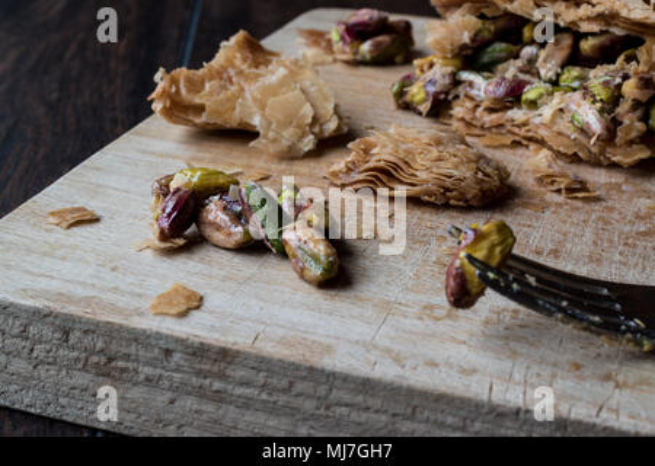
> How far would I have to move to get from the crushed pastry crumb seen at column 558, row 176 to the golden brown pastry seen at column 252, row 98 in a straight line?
about 8.7 cm
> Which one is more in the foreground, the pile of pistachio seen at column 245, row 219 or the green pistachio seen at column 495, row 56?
the pile of pistachio
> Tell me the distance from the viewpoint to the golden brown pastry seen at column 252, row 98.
about 37.8 cm
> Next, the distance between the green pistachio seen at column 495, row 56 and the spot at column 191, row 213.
about 12.2 cm
